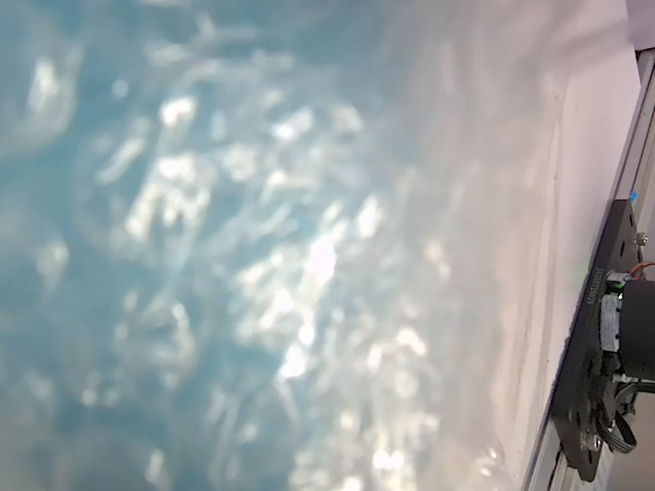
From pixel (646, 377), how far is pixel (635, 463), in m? 0.142 m
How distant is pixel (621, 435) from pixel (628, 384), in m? 0.034 m
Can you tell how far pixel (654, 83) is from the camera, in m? 0.583 m
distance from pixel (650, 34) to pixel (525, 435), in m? 0.441 m
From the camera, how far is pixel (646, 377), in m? 0.395 m
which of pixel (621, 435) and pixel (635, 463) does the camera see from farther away pixel (635, 463)
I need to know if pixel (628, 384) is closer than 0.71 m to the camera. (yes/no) yes
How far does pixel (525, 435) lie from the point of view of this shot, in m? 0.311 m
